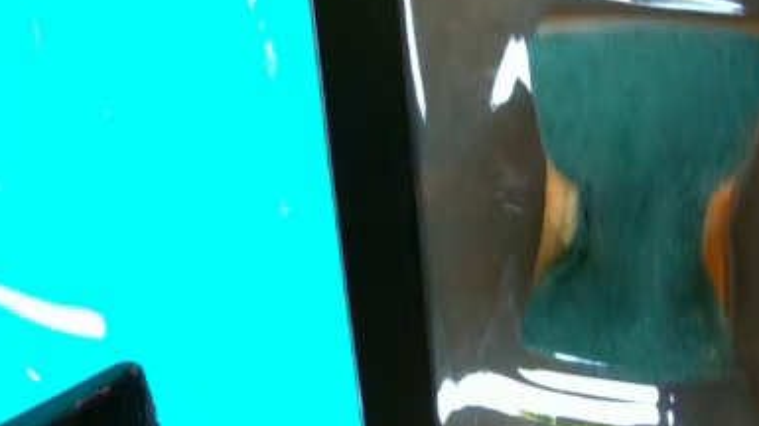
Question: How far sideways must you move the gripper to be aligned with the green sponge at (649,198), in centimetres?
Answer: Approximately 4.7 centimetres right.

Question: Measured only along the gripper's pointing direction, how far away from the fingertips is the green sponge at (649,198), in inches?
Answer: It's 2.6 inches.

